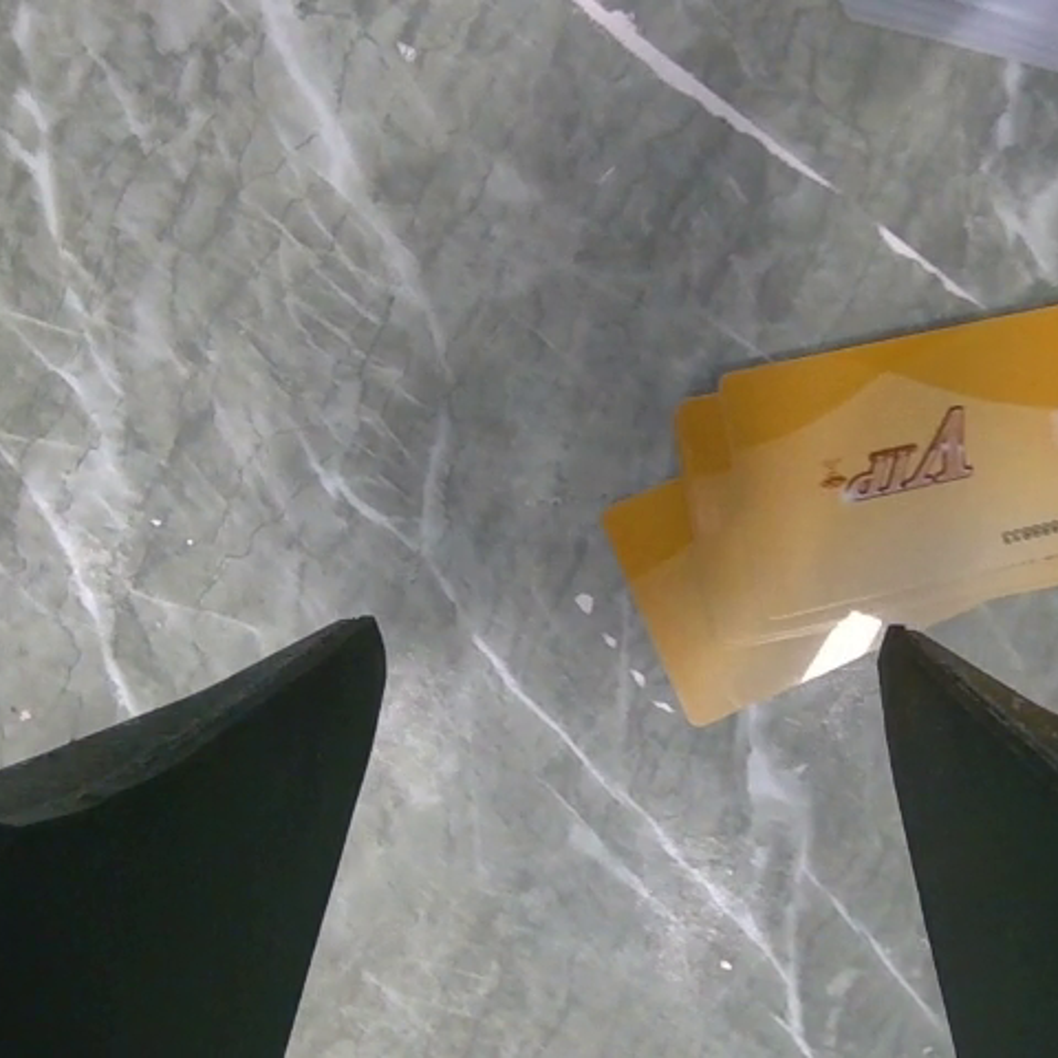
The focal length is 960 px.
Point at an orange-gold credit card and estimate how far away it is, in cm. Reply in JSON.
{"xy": [920, 452], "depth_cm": 20.5}
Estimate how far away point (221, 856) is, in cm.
9.7
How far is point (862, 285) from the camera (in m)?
0.201
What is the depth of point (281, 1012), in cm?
11.3
